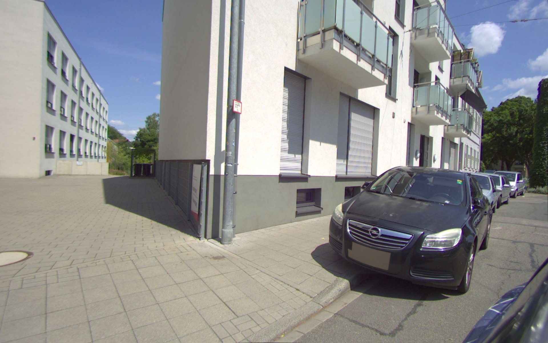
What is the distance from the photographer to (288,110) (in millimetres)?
6760

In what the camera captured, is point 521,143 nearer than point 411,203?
No

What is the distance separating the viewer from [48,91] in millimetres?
19969

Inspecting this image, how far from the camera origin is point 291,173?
6.87 meters

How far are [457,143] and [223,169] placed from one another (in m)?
21.8

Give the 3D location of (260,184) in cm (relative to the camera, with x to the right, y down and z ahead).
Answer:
(-20, 32, 592)

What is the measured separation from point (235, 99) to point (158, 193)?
27.5ft

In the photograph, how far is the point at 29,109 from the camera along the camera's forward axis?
17786 millimetres

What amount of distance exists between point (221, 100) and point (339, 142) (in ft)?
15.0

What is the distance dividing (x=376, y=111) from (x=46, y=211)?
1042 centimetres

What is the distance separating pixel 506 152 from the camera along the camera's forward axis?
5125 centimetres

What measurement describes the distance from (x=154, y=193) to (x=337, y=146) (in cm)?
778

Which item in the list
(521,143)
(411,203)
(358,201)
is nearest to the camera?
(411,203)

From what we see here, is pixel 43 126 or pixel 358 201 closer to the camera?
pixel 358 201

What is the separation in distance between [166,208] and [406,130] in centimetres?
1022

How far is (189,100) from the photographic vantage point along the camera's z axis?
6918mm

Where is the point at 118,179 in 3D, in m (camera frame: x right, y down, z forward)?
(-10.14, 0.72, 18.88)

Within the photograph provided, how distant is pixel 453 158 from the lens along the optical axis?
20.3 meters

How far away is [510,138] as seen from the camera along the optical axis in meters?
40.1

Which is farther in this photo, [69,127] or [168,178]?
[69,127]

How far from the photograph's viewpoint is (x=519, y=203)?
13788 millimetres

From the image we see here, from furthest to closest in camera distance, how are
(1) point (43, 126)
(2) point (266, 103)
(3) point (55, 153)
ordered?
(3) point (55, 153) → (1) point (43, 126) → (2) point (266, 103)

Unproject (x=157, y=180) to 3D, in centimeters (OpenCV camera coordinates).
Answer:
(-666, 69, 1666)
